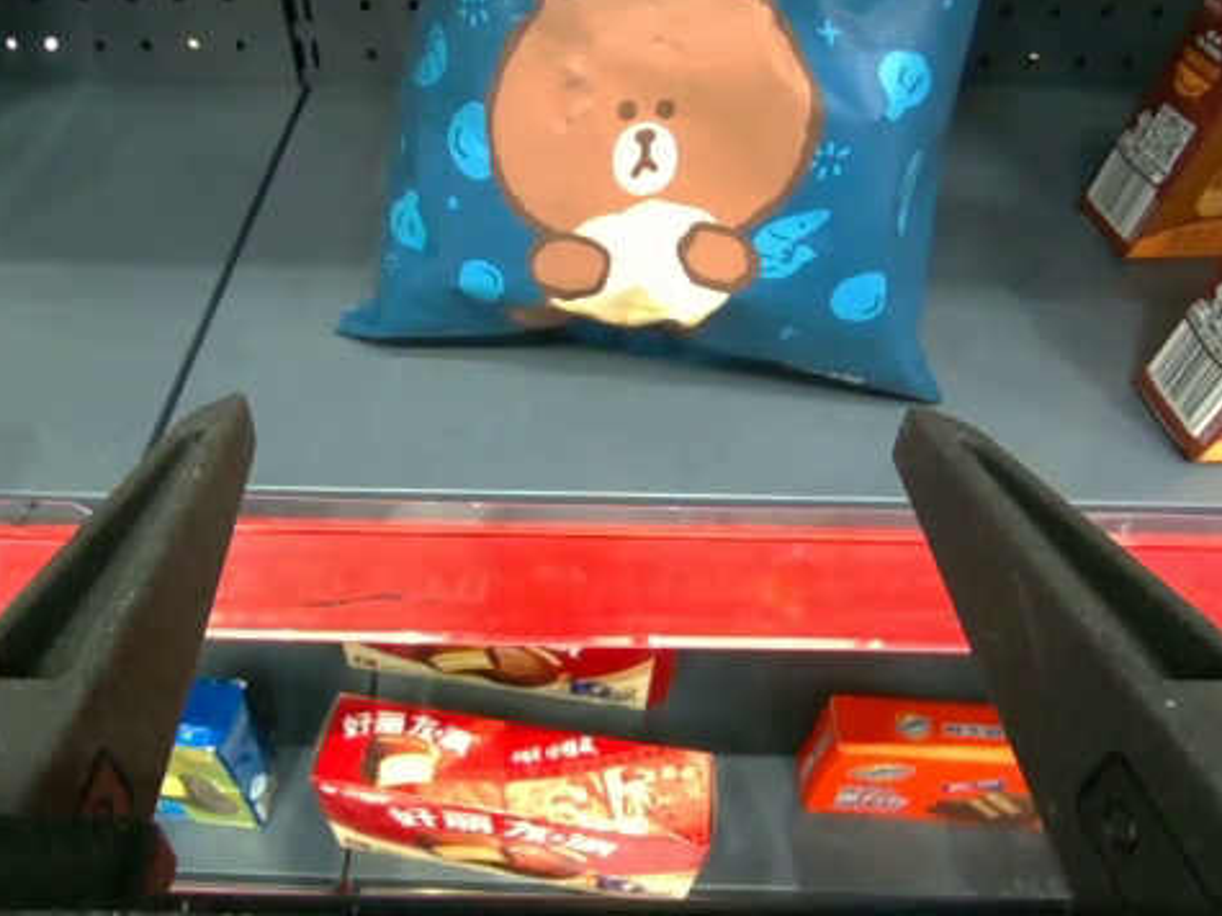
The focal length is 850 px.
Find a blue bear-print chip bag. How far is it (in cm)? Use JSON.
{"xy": [670, 147], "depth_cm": 23.4}
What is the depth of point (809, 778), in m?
0.633
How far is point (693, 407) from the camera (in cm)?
29.8
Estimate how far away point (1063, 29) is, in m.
0.463
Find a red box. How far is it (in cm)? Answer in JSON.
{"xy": [562, 809], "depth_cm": 52.1}
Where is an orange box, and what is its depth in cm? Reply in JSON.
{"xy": [904, 760], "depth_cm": 58.5}
